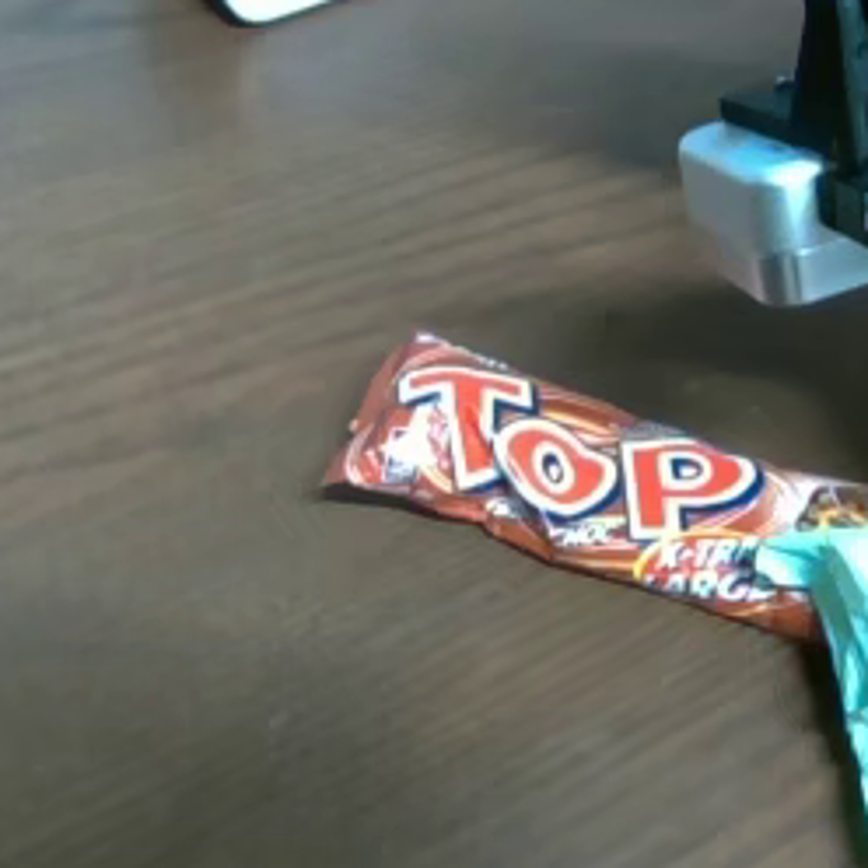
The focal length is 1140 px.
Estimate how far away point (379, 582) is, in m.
0.27
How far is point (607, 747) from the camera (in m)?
0.24
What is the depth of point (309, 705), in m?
0.25
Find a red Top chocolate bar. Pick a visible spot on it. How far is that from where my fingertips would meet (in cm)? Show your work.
Where the fingertips would meet: at (491, 846), depth ~ 9.5 cm
Red Top chocolate bar: at (645, 509), depth ~ 26.3 cm
Forward = object depth - fingertip depth = 26.3 - 9.5 = 16.8 cm
Right of the fingertips ~ 3.4 cm
Down from the fingertips ~ -1.9 cm
Distance = sqrt(forward**2 + right**2 + down**2) = sqrt(16.8**2 + 3.4**2 + (-1.9)**2) = 17.2 cm
